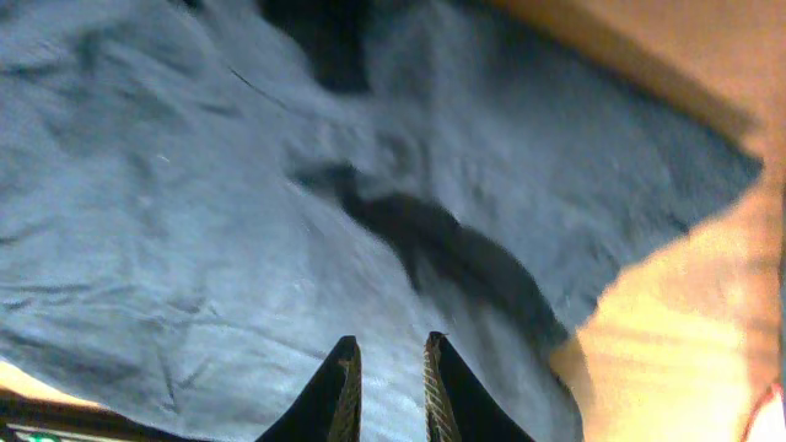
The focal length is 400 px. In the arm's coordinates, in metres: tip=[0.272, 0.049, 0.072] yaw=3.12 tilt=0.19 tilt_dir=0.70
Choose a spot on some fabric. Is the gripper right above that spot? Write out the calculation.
Fabric: pixel (307, 172)
Where the gripper would land: (420, 192)
Gap right in the image: about -0.050 m
Gap up in the image: about 0.005 m
Image right, in the arm's axes = (cos(yaw), sin(yaw)) = (cos(3.12), sin(3.12)) = (-1.000, 0.022)
Image up, in the arm's axes = (-sin(yaw), cos(yaw)) = (-0.022, -1.000)
Move = gap right * image right + gap up * image up = -0.050 * (-1.000, 0.022) + 0.005 * (-0.022, -1.000) = (0.050, -0.006) m
Target = tip + move = (0.272, 0.049) + (0.050, -0.006) = (0.322, 0.043) m
Distance to move = sqrt(0.050^2 + (-0.006)^2) = 0.050 m
Lined up (within 0.02 m)? 0.050 >= 0.02, so no
